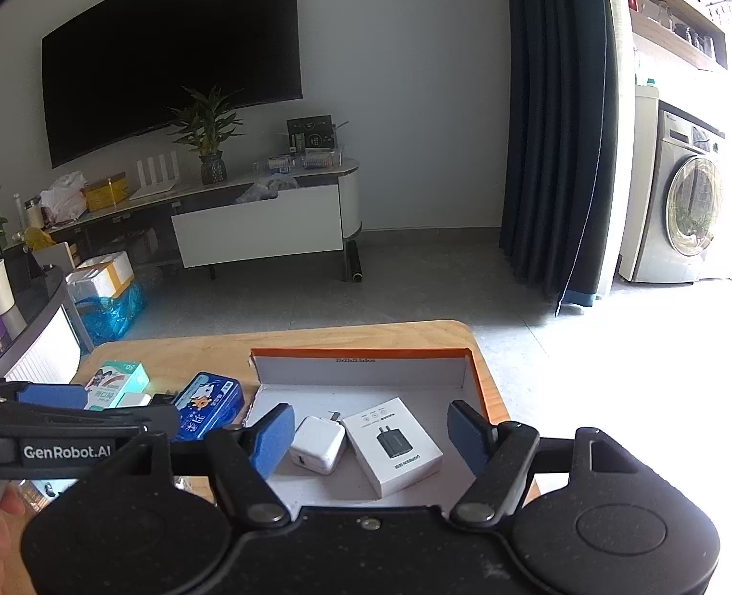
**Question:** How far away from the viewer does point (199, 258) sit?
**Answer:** 1.173 m.

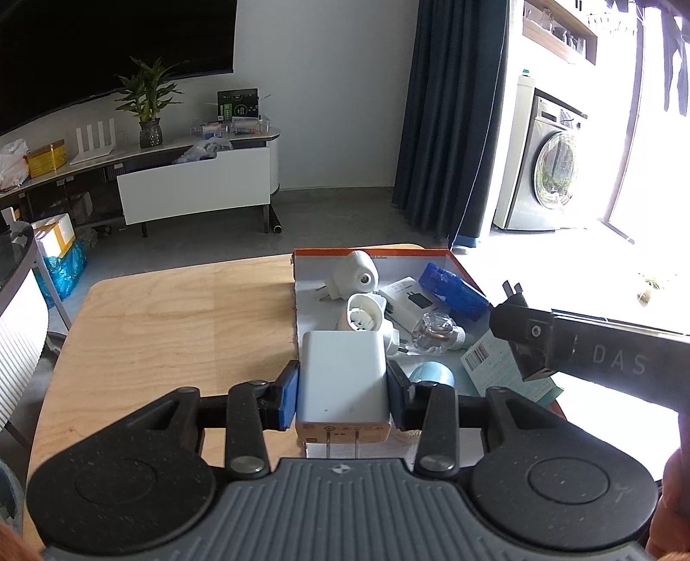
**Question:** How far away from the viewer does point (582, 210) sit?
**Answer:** 1.769 m.

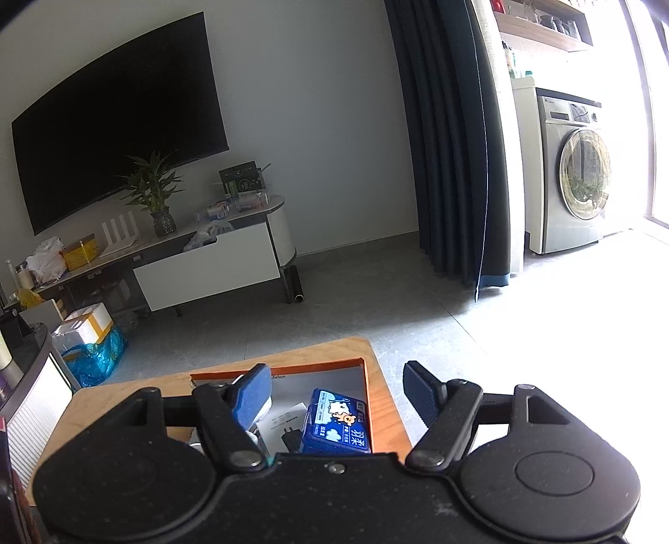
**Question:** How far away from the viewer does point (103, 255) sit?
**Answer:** 1.252 m.

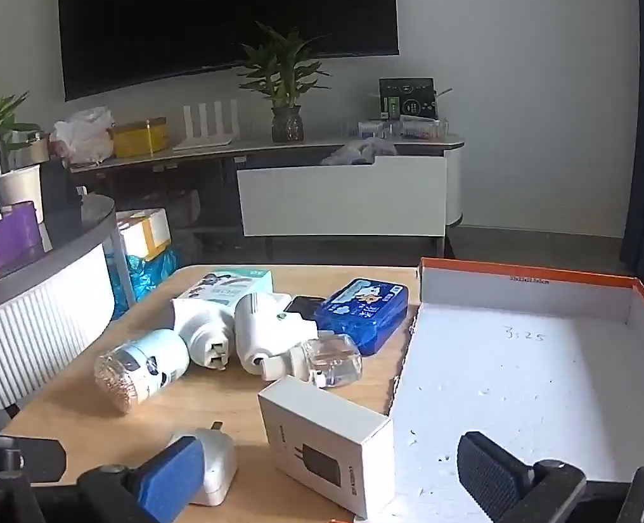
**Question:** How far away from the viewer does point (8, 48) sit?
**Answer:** 1.727 m.

